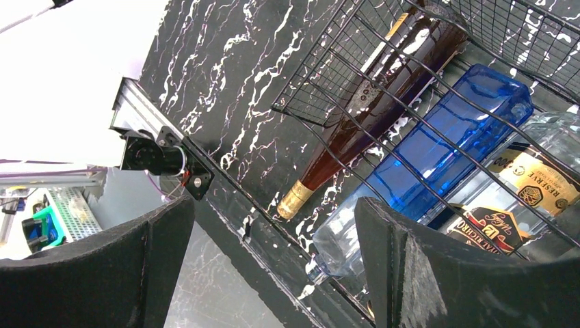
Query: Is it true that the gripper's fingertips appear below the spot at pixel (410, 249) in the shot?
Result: nope
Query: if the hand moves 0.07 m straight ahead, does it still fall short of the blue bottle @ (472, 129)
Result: yep
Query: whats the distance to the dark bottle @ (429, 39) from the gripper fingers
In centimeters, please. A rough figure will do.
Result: 27 cm
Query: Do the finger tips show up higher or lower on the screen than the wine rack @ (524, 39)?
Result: lower
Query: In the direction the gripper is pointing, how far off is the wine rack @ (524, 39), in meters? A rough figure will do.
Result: 0.23 m
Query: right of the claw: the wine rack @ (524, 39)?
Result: yep
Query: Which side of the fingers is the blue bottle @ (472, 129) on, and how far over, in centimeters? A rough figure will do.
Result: right by 19 cm
